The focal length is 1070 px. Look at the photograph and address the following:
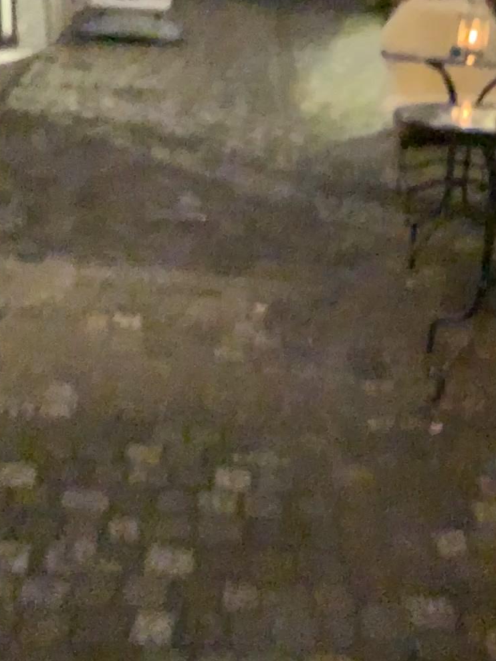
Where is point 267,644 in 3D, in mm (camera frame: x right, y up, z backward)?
(36, -565, -1950)

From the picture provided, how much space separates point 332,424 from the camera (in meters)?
2.72

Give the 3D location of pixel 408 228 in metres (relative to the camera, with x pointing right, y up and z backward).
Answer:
(0.63, 0.40, -4.16)

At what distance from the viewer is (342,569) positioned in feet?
7.09

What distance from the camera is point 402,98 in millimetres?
4606

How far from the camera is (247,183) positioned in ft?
15.3

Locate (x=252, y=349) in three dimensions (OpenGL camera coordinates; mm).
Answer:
(13, -53, -3102)

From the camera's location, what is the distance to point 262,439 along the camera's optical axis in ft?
8.66

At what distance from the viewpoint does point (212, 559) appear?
217 centimetres

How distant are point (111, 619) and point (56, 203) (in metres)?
2.52

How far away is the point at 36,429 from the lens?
2594 millimetres

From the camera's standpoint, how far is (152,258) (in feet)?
12.2

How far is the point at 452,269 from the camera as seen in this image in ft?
12.3
